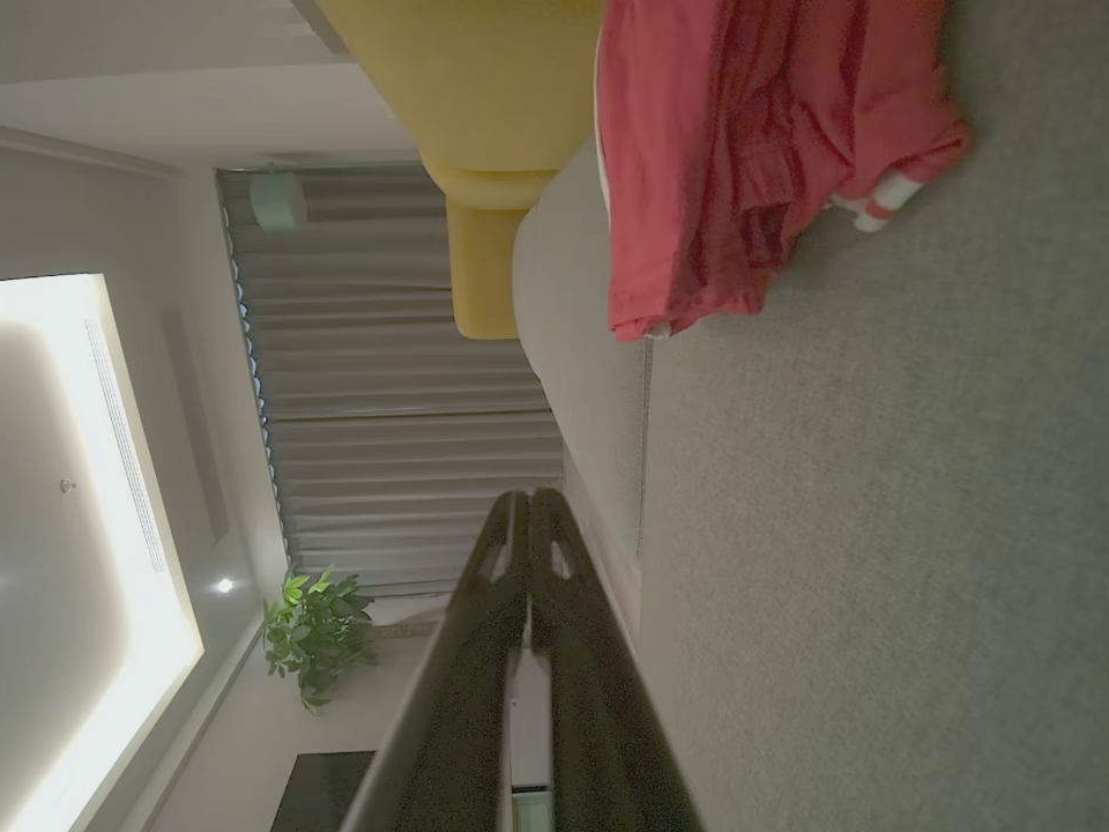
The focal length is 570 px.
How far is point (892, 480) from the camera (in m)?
0.16
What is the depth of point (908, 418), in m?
0.15
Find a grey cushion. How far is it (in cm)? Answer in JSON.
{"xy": [593, 368], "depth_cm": 70.6}
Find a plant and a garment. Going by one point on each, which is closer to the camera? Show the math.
Plant: at (315, 625), depth ~ 340.5 cm
Garment: at (772, 105), depth ~ 15.7 cm
Compare the depths: 15.7 < 340.5
Closer to the camera: garment
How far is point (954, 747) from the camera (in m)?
0.14
